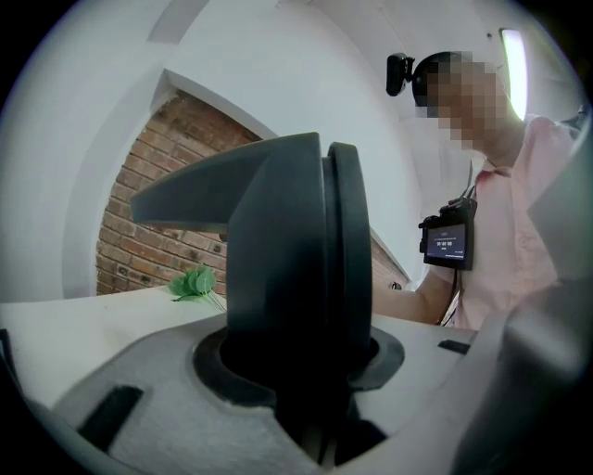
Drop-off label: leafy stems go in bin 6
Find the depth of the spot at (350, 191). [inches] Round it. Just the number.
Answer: 3
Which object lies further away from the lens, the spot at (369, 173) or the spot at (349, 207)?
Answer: spot at (369, 173)
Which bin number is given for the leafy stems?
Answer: Bin 6
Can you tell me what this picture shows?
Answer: A fisheye view past a dark gripper shows a white table with green leaves on it, a brick-filled arch in a white wall, and a person in a pink shirt with a head-mounted camera.
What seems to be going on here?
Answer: Someone wearing recording gear seems to be using a hand-held gripper at a table with some green leaves on it.
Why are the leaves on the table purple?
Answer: They're not purple; they're green.
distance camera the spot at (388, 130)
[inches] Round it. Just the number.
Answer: 43
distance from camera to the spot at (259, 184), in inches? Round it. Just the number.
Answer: 3
